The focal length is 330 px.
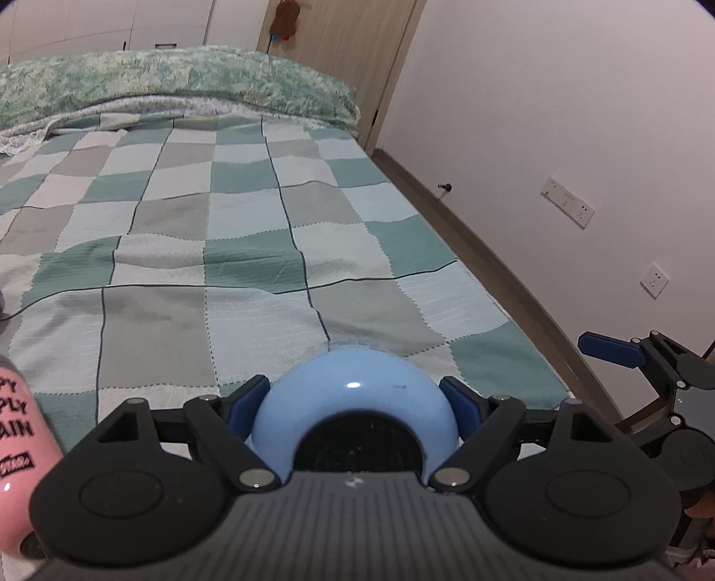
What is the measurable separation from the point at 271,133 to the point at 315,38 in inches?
56.82

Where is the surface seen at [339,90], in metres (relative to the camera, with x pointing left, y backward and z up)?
(0.050, -0.838, 0.603)

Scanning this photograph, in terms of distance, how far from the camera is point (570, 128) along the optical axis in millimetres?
1007

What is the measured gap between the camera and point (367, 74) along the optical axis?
1.77 meters

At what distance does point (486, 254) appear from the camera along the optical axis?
149.2cm

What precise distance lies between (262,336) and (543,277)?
1.30 metres

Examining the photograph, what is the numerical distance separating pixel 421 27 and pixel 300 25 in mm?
774

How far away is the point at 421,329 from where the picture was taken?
31.0cm

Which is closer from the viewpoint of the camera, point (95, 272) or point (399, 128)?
point (95, 272)

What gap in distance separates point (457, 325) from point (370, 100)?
2067mm

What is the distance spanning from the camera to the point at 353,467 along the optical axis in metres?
0.10

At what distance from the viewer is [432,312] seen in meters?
0.33

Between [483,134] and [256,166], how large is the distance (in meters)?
1.33

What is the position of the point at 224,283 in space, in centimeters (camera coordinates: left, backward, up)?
(12.6, -29.9, 1.3)

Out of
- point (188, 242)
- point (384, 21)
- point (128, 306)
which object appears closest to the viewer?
point (128, 306)

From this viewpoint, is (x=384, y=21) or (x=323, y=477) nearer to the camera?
(x=323, y=477)

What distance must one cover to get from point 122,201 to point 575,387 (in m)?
1.44

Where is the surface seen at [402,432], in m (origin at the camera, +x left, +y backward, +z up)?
(-0.015, -0.105, -0.045)

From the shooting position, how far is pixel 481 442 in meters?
0.07

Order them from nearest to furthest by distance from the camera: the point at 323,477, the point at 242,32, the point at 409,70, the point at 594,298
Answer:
the point at 323,477
the point at 594,298
the point at 242,32
the point at 409,70

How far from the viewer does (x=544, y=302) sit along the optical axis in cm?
124.6

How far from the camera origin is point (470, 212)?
5.160ft
